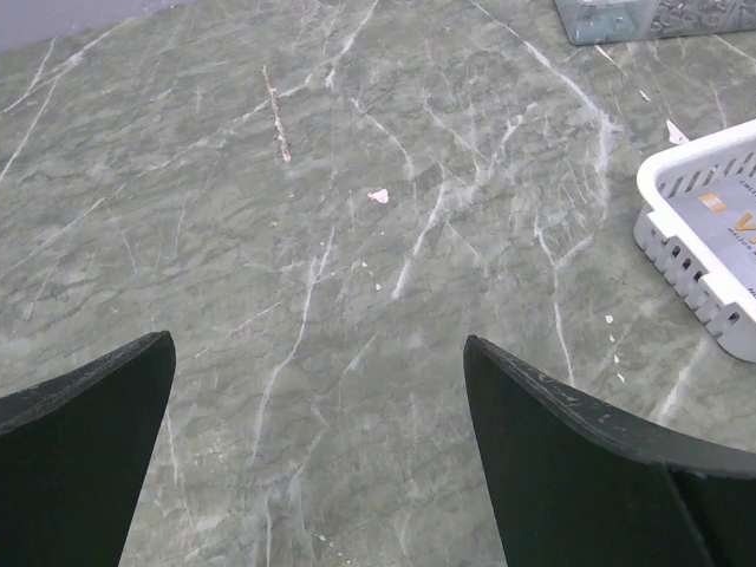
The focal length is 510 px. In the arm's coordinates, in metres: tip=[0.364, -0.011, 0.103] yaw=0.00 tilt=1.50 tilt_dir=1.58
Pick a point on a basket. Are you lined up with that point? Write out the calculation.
Basket: pixel (754, 148)
Spot straight below the gripper: (350, 444)
Offset right in the picture ≈ 0.202 m
Offset up in the picture ≈ 0.125 m
Picture right, in the arm's axes = (cos(yaw), sin(yaw)) = (cos(0.00), sin(0.00)) = (1.000, 0.000)
Picture up, in the arm's axes = (-sin(yaw), cos(yaw)) = (0.000, 1.000)
Move = offset right · picture right + offset up · picture up = 0.202 · (1.000, 0.000) + 0.125 · (0.000, 1.000) = (0.202, 0.125) m
Target = tip + move = (0.364, -0.011) + (0.202, 0.125) = (0.566, 0.114) m
Length of the move = √(0.202² + 0.125²) = 0.238 m
Lined up (within 0.02 m)? 0.238 ≥ 0.02, so no
